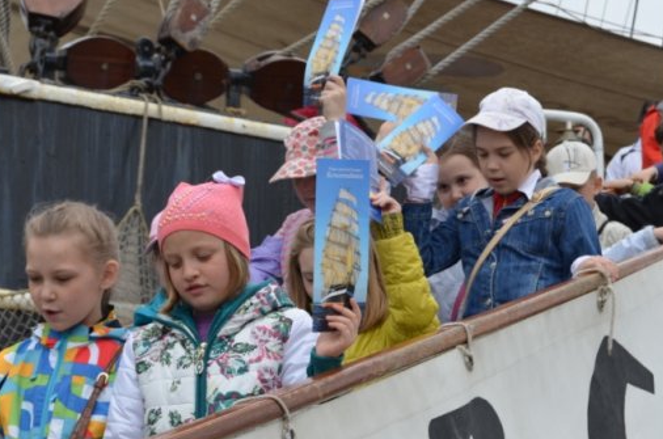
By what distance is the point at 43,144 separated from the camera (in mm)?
11829

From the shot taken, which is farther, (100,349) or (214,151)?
(214,151)

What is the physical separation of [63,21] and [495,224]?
5.59 meters

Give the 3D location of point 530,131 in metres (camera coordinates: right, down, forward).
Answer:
(0.51, -0.22, 7.25)

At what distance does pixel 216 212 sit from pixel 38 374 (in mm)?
504

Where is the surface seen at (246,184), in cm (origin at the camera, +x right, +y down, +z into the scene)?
(-39, -16, 1317)

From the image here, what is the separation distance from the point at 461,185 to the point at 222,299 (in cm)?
319

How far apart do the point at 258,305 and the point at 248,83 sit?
8007 mm

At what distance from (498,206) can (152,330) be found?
1.94 m

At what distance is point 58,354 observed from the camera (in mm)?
5754

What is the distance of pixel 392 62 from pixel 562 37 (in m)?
7.58

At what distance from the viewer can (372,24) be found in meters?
13.5

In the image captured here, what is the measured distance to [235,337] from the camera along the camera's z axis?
5470 mm

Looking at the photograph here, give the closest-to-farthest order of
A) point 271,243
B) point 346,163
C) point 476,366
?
point 346,163
point 476,366
point 271,243

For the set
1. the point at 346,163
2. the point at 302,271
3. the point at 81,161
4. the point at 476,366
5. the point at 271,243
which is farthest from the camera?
the point at 81,161

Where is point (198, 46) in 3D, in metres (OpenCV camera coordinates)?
(-0.61, -0.80, 13.18)

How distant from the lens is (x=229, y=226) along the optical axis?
5673 mm

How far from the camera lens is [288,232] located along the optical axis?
8603 mm

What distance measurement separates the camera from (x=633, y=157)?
13.0 m

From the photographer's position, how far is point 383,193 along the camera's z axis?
18.9 ft

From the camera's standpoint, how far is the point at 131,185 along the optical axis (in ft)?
40.7

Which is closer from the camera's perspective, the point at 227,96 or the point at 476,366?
the point at 476,366

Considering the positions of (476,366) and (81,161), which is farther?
(81,161)
